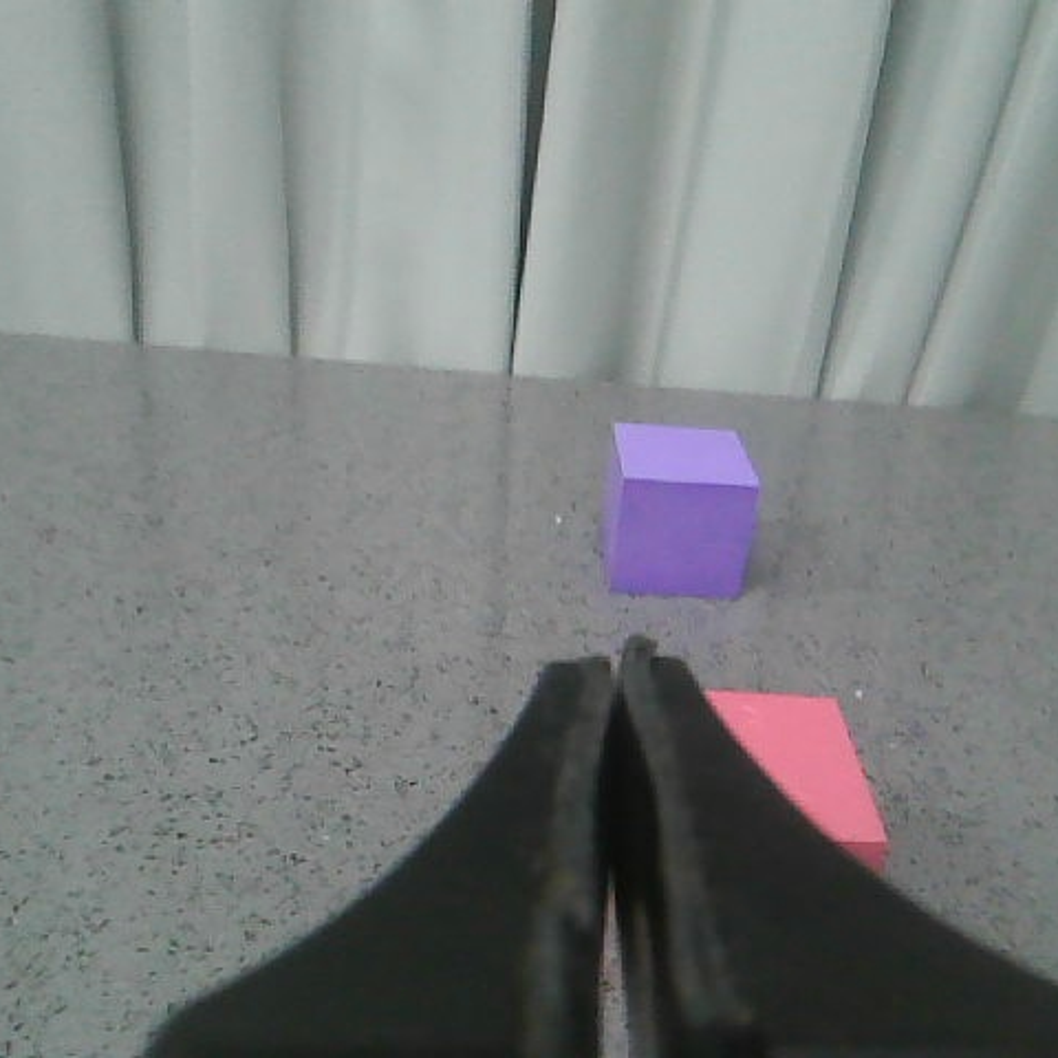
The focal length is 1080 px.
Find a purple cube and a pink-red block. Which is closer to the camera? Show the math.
Purple cube: at (682, 483), depth ≈ 47.5 cm
Pink-red block: at (794, 737), depth ≈ 32.9 cm
Comparison: 32.9 < 47.5
Closer to the camera: pink-red block
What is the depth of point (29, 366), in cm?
66.3
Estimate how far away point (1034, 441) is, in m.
0.720
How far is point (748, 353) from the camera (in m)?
0.726
